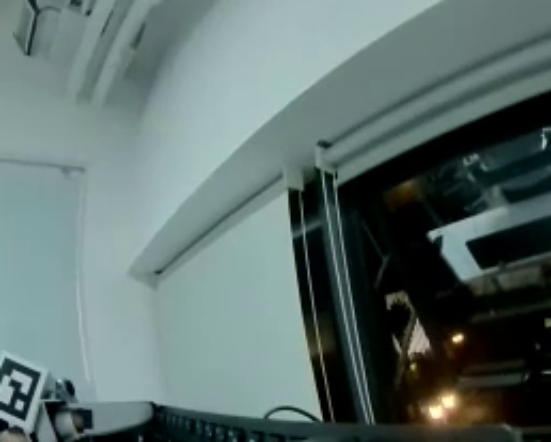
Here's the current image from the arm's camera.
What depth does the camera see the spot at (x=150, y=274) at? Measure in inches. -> 77.3 in from the camera.
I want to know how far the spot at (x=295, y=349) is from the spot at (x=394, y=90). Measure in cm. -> approx 71.5 cm
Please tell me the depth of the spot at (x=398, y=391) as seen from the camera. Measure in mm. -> Approximately 714 mm.
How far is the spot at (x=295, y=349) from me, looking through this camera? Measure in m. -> It's 0.887 m away.
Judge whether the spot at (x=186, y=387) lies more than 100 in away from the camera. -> nope
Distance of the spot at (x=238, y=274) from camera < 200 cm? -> yep
